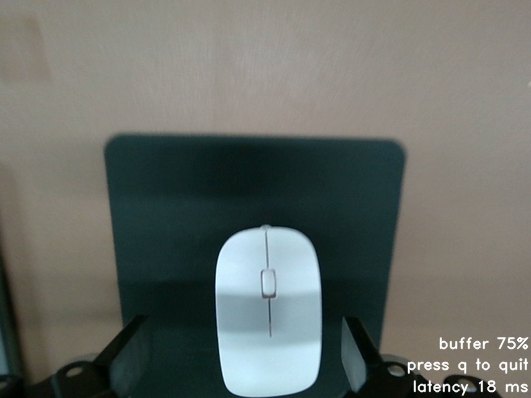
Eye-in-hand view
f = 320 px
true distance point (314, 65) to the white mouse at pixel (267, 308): 13.8 centimetres
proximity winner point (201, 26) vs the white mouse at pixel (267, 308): point (201, 26)
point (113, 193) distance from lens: 17.3 centimetres
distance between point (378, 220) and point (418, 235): 2.8 centimetres
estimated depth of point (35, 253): 17.8 centimetres
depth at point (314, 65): 16.3 centimetres
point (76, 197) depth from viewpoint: 17.2 centimetres
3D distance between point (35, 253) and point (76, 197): 4.2 centimetres
